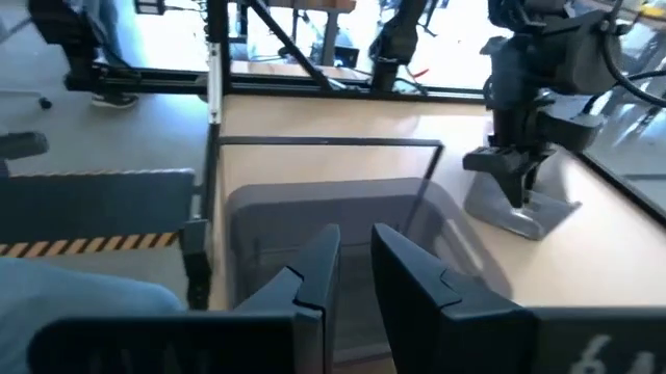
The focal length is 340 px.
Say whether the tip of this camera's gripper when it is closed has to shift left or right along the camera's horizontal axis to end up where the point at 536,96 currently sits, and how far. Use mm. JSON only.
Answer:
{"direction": "right", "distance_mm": 217}

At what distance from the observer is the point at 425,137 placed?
0.70 m

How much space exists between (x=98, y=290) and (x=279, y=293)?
2.005 feet

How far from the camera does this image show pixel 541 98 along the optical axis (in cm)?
37.8

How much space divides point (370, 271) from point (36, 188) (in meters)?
1.81

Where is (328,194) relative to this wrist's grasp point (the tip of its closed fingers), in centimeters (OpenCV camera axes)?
(-1.5, -1.0, 19.6)

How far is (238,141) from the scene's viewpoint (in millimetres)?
589

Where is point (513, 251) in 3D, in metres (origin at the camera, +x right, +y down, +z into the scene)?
(0.259, 0.095, 0.482)

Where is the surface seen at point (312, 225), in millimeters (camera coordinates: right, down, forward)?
(-19, 38, 320)

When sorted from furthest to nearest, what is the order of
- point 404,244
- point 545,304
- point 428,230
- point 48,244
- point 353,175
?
point 48,244, point 353,175, point 545,304, point 428,230, point 404,244

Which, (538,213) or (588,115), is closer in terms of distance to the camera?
(588,115)

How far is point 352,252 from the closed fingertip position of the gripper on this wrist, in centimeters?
25.2

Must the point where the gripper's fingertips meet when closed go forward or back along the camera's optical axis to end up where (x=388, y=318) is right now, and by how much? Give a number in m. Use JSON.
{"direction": "back", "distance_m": 0.020}

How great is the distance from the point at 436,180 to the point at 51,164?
190.8cm

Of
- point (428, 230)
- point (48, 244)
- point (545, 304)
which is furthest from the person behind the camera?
point (48, 244)

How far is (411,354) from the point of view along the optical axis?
0.07 meters

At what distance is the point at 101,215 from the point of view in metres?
1.46

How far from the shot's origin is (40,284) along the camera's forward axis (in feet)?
1.60

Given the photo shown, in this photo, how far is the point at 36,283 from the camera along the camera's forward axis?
486 millimetres

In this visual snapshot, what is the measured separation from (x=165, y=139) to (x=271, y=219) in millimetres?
1908

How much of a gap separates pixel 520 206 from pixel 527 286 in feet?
0.34

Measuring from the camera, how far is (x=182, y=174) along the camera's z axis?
173.4cm

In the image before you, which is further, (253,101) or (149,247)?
(149,247)

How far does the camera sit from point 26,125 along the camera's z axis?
6.134 ft

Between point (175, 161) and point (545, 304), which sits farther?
point (175, 161)

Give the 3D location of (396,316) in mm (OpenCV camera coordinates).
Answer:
(16, 32, 83)

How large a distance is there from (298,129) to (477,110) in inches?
18.49
